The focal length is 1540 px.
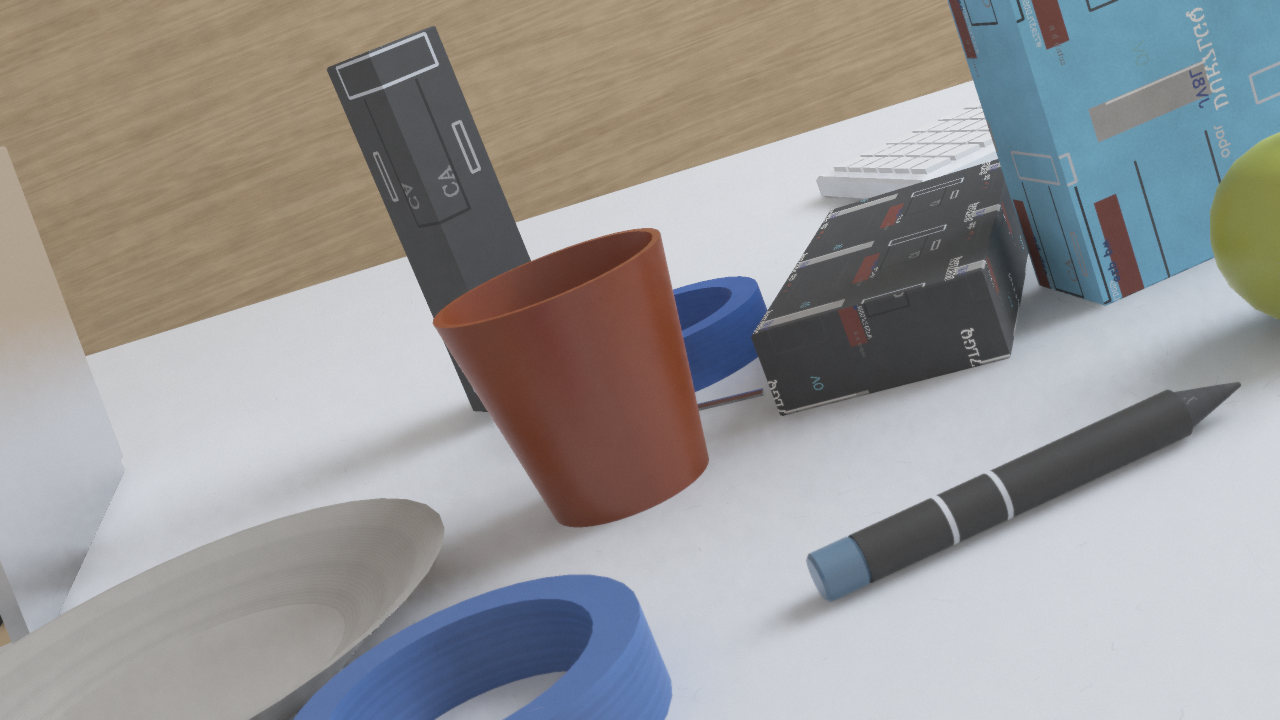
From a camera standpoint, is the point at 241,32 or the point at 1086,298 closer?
the point at 1086,298

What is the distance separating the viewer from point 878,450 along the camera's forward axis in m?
0.515

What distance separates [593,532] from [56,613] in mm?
292

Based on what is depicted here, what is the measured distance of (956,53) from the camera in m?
3.472

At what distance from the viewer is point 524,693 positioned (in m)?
0.440

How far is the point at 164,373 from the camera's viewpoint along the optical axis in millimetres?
1265

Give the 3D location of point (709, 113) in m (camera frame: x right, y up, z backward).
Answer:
(0.155, 0.550, -3.434)

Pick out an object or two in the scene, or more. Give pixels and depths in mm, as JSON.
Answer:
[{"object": "box", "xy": [430, 169], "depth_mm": 703}, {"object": "marker", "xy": [1010, 489], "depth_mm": 422}]

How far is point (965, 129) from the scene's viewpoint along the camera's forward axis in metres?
0.884

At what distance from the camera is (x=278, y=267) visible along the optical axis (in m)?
3.393

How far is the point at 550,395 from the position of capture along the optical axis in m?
0.525

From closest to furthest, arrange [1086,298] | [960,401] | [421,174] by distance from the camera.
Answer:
[960,401], [1086,298], [421,174]

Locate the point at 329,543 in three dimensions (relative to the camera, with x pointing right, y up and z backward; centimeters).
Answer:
(-12.0, -7.1, -59.4)

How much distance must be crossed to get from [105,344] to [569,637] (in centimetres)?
316.7

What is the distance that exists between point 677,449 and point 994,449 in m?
0.117

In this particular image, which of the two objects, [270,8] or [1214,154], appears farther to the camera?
[270,8]

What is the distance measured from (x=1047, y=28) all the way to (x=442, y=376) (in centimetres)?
43.3

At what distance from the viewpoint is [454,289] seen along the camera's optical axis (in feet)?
2.373
